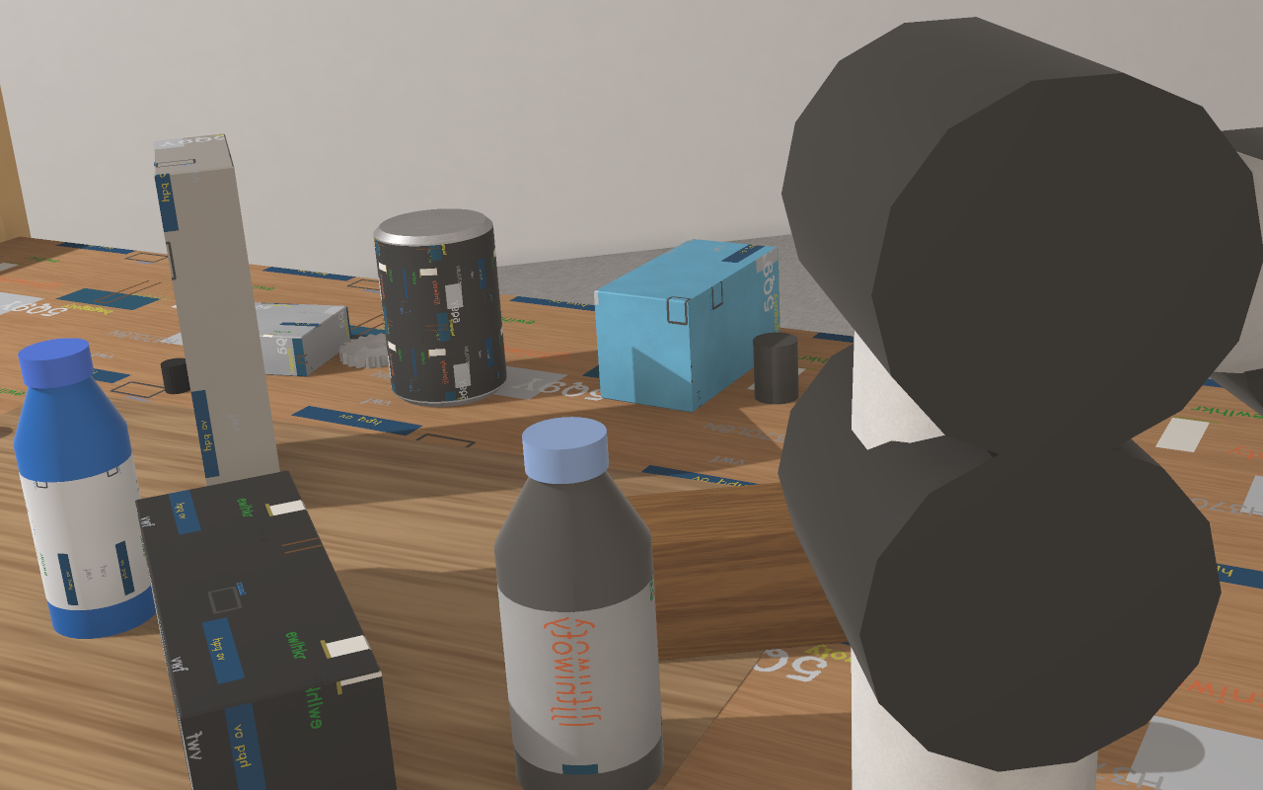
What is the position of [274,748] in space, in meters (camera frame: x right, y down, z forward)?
(-0.121, 0.120, 0.522)

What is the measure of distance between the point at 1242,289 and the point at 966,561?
86mm

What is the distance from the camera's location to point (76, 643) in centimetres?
70.4

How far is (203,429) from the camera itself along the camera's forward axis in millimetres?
806

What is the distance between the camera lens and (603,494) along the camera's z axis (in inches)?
21.31

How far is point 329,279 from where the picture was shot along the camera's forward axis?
1240mm

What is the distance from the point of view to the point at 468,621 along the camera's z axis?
703mm

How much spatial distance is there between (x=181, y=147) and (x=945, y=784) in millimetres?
576

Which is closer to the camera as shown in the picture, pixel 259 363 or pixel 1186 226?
pixel 1186 226

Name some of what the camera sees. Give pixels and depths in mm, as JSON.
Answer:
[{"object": "cylinder", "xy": [776, 367], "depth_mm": 924}]

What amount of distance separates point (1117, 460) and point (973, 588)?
0.145ft

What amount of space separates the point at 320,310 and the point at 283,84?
9.702ft

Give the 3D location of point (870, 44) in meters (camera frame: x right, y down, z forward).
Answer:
(0.063, -0.092, 0.406)

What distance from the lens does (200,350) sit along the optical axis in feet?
2.597

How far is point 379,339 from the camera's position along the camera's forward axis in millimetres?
1067

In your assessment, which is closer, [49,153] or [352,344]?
[352,344]

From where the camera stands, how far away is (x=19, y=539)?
812 mm

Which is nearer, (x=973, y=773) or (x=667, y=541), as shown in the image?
(x=973, y=773)
